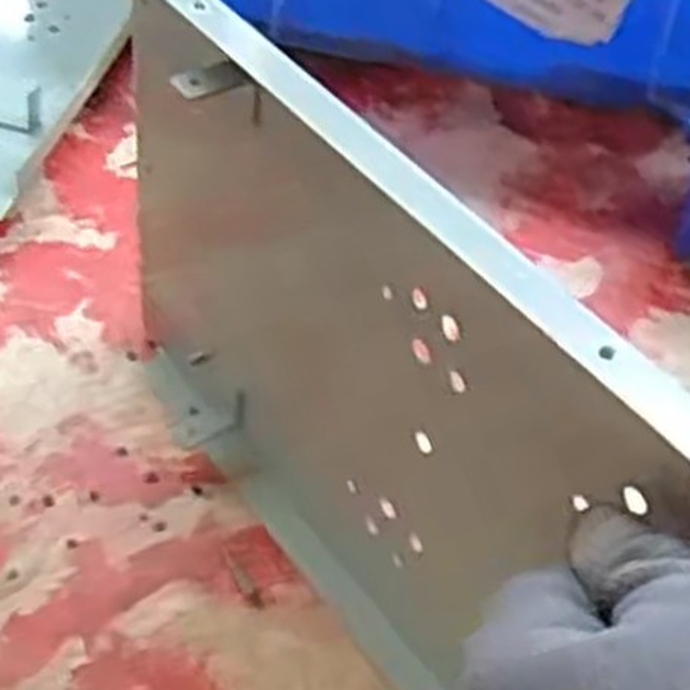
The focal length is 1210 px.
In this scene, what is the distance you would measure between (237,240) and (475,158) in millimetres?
137

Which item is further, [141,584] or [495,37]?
[495,37]

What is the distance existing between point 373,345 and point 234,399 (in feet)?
0.33

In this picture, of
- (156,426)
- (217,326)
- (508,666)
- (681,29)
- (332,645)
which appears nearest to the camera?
(508,666)

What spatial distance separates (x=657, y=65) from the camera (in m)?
0.64

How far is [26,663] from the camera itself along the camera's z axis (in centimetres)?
42.6

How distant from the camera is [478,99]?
667 millimetres

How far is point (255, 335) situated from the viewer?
21.59 inches

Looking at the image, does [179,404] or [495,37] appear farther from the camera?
[495,37]

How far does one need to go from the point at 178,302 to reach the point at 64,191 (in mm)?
87

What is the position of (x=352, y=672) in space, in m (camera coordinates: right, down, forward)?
(0.002, 0.115, 0.438)

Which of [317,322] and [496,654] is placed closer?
[496,654]

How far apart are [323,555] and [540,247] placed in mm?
205

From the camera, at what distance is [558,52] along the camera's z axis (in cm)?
64.6

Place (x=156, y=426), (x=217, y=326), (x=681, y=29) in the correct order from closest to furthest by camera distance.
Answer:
(x=156, y=426), (x=217, y=326), (x=681, y=29)

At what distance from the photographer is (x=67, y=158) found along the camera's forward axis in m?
0.60

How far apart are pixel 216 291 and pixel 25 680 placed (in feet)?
0.68

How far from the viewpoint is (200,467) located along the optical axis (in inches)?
18.98

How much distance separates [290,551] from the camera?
0.47 metres

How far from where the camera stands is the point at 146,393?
0.51 m

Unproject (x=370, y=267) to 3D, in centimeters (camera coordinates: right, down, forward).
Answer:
(1.3, -3.9, 61.1)

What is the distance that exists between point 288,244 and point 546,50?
178 millimetres

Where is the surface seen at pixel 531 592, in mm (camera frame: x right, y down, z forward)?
(38, 51, 262)
